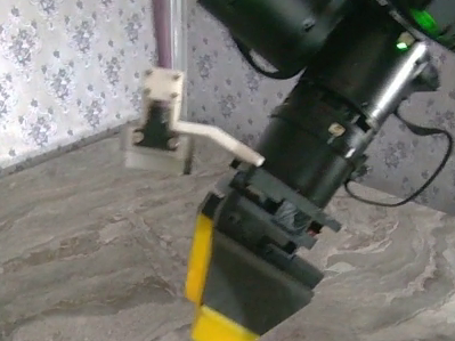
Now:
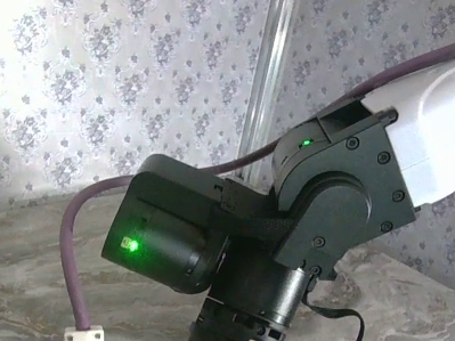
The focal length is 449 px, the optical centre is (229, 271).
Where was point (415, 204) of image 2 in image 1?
moved
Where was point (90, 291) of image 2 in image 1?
[23, 276]
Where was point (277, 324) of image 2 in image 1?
moved
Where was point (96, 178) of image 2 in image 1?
[12, 152]
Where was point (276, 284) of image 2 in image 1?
moved
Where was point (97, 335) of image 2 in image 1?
moved
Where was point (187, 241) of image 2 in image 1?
moved
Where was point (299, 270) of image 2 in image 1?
moved
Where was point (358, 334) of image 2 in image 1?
hidden
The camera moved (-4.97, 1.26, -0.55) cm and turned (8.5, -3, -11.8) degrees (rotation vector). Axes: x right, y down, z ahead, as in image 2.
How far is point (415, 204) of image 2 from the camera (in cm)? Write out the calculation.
Match in image 1: it moved, so can't triangulate
Estimated depth ≈ 23.8 cm
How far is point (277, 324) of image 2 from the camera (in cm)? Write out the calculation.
Match in image 1: it moved, so can't triangulate
Estimated depth ≈ 26.6 cm
